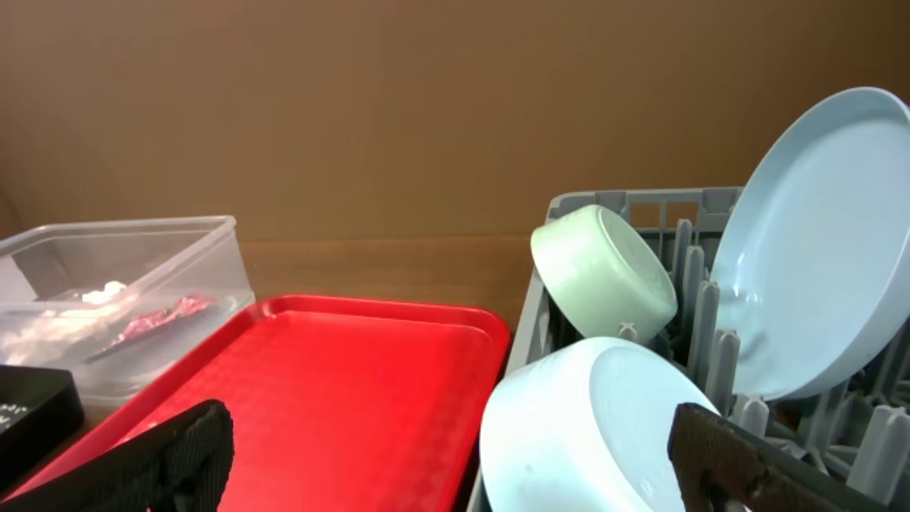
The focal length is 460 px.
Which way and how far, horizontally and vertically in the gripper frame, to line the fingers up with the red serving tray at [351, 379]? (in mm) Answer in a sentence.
The in-plane displacement from the gripper axis to the red serving tray at [351, 379] amounts to 87 mm left and 191 mm down.
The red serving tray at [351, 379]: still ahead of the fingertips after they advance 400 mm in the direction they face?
no
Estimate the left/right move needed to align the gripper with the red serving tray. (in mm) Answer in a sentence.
The sideways correction needed to align the end effector with the red serving tray is 87 mm left.
